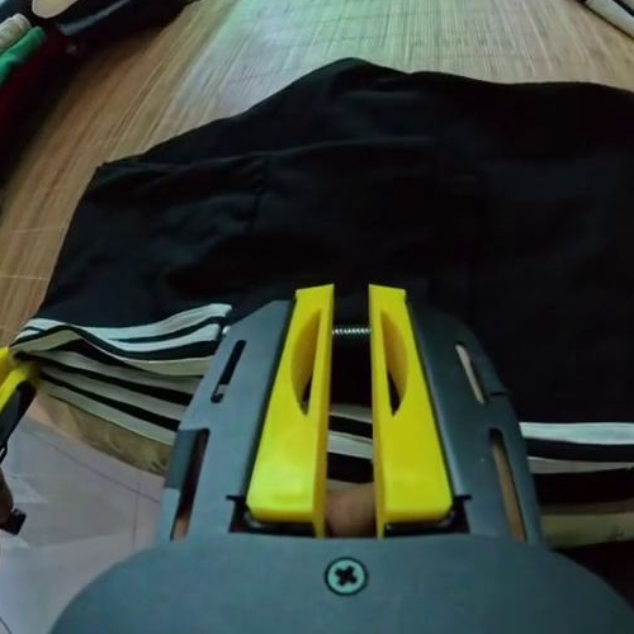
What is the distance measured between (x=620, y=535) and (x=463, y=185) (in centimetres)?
25.2

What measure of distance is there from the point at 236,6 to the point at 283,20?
16.8 cm

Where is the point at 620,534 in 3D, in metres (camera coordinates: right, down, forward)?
(0.184, 0.139, 0.143)

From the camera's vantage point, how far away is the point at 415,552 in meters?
0.047

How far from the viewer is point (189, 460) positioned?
0.236ft

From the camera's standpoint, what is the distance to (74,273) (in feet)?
0.999

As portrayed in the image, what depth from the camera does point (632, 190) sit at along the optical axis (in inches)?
6.70

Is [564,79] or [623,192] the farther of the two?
[564,79]

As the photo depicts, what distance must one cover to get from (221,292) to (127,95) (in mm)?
457

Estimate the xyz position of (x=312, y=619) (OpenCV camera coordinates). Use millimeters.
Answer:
(-2, 44, 41)

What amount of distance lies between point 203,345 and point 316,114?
20.8 cm

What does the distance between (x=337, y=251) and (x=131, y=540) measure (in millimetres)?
1102

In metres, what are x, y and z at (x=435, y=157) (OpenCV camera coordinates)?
(0.078, -0.108, 0.216)

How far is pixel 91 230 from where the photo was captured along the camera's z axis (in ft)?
1.035

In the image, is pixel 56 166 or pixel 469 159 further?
pixel 56 166

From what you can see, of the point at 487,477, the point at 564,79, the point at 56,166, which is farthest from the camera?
the point at 56,166

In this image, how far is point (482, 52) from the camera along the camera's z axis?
278 millimetres

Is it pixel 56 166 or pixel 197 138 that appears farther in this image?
pixel 56 166

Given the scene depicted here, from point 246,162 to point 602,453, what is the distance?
11.73 inches

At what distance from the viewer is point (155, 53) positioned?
493 mm

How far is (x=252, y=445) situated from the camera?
0.073 meters

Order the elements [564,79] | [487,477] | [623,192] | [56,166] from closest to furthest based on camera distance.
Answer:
[487,477], [623,192], [564,79], [56,166]

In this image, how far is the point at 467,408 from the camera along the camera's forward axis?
7.5 centimetres
